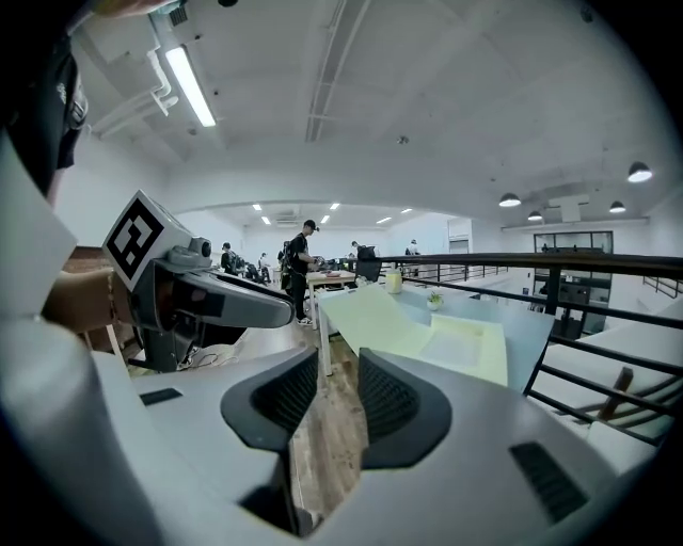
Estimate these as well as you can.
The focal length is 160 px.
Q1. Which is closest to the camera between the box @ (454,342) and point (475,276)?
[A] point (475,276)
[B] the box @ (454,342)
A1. [B] the box @ (454,342)

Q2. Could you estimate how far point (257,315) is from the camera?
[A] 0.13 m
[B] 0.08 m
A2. [A] 0.13 m

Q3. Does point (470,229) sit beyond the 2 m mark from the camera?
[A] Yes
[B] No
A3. [A] Yes

